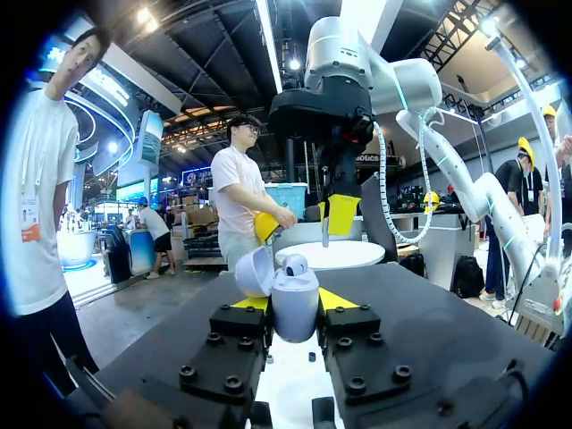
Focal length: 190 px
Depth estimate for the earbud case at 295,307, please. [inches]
3.5 inches.

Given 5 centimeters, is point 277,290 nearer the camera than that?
No.

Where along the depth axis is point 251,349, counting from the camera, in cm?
6.1 centimeters.

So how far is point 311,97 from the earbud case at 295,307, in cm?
18.6 centimeters.

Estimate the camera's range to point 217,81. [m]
3.417 meters.

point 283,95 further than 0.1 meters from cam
Yes.

